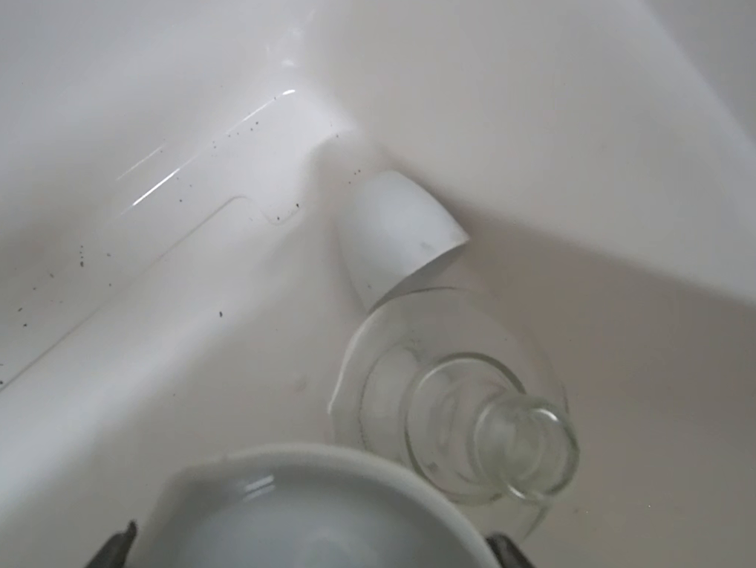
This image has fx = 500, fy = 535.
### What gripper opening do I need for the small cup at (402, 236)?
[A] 1.9 centimeters
[B] 4.1 centimeters
B

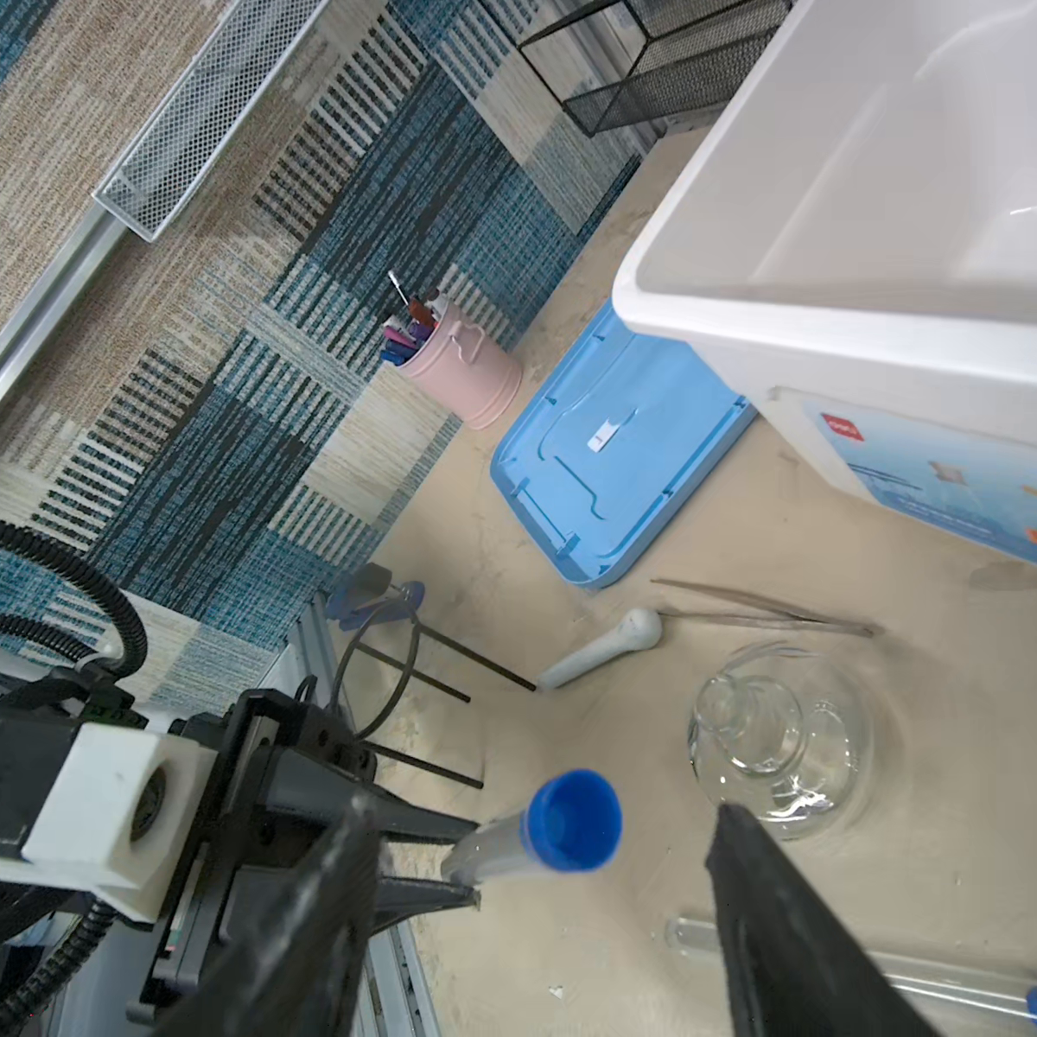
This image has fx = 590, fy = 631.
### What gripper opening do I need for the blue cap at (574, 815)? I need it in cm.
1.9 centimeters

